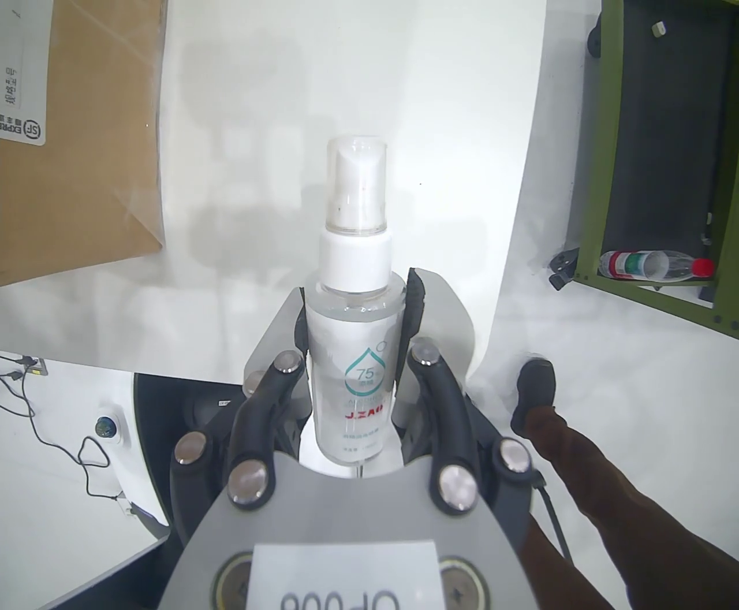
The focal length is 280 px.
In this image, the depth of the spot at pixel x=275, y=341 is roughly 9.8 cm.
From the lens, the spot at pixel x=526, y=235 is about 75.0 cm away.
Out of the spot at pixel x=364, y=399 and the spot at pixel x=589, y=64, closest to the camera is the spot at pixel x=364, y=399.
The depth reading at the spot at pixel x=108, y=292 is 20.1 cm.
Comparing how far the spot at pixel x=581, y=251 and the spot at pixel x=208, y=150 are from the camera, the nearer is the spot at pixel x=208, y=150.
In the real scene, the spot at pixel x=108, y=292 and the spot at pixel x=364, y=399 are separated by 21.1 cm, point to point.
